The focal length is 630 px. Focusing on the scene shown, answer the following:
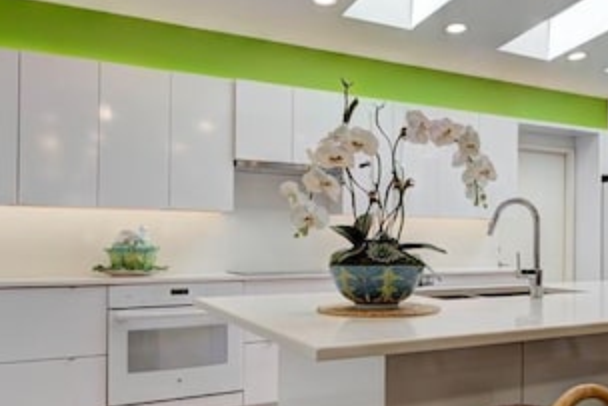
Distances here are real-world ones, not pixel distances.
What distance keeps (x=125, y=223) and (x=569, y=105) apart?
4167mm

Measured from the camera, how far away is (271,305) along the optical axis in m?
2.19

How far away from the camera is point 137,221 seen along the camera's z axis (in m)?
4.44

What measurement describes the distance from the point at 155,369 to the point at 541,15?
329 centimetres

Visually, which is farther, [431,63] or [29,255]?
[431,63]

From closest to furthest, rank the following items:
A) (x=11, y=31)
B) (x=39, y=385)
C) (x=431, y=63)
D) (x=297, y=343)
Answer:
(x=297, y=343), (x=39, y=385), (x=11, y=31), (x=431, y=63)

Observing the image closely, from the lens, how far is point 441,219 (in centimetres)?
524

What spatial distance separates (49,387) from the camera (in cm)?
365

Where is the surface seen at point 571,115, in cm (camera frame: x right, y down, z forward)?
(263, -88, 590)

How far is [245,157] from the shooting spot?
14.2ft

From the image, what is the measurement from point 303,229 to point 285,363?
0.57 meters

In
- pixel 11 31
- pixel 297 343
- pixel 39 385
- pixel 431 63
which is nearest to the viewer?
pixel 297 343

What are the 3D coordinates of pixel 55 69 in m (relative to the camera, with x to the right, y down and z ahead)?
(-1.37, -0.75, 4.02)

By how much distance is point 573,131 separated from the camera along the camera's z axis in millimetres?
5507

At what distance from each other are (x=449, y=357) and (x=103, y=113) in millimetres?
3015

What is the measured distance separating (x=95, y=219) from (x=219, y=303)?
2420 mm

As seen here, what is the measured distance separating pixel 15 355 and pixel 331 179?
94.7 inches

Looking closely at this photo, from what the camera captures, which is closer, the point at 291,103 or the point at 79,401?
the point at 79,401

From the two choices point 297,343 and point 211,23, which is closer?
point 297,343

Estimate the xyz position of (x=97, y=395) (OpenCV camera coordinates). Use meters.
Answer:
(-1.12, 1.08, 3.73)

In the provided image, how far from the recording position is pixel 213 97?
170 inches

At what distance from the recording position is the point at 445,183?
4.98m

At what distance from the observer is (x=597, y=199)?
551 centimetres
